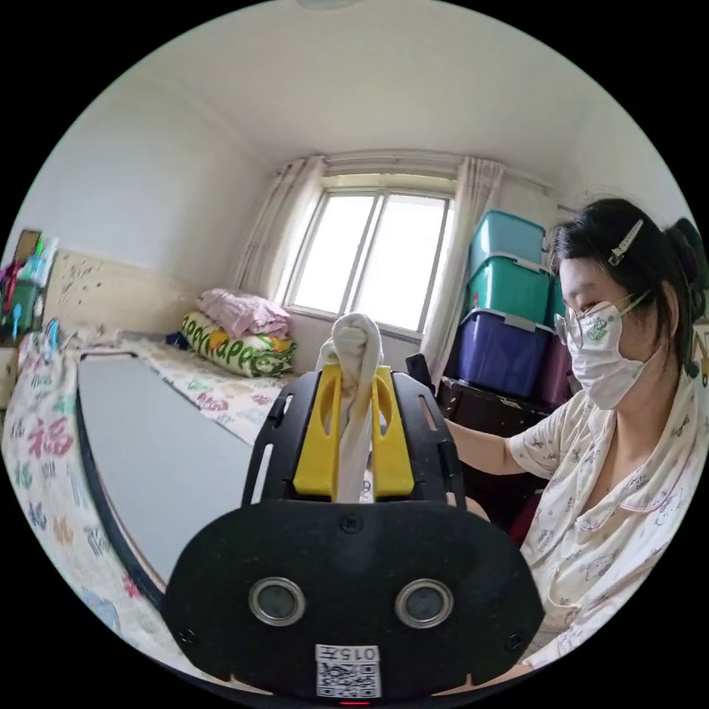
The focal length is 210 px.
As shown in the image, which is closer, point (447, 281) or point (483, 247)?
point (483, 247)

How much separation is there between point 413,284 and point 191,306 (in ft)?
8.76

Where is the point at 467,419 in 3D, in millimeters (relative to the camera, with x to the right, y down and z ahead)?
(600, 312, 1029)

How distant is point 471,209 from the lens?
1.49 m

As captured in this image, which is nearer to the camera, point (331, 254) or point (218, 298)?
point (218, 298)

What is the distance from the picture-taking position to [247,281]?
2293mm

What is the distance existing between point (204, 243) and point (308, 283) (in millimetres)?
1493

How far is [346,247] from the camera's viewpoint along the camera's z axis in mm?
2352

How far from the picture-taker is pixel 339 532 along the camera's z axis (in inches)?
1.74

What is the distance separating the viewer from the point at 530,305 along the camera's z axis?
96.8cm

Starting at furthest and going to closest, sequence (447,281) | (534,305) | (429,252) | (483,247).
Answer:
(429,252)
(447,281)
(483,247)
(534,305)

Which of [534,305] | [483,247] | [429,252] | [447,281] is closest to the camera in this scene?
[534,305]

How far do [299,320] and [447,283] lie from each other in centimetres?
150.2

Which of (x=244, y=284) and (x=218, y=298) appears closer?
(x=218, y=298)

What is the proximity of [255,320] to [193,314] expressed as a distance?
894 millimetres

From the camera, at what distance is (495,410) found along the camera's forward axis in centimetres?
98.0

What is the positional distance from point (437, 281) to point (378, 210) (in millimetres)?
1210

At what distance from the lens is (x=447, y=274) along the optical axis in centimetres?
155.7

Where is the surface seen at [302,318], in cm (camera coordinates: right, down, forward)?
(-59.2, -46.3, 214.6)

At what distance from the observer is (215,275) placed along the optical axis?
2.25 m

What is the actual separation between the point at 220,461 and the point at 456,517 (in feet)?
2.44

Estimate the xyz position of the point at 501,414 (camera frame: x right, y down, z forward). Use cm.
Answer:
(79.3, 29.0, 97.3)

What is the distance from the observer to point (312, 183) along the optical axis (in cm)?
209.1
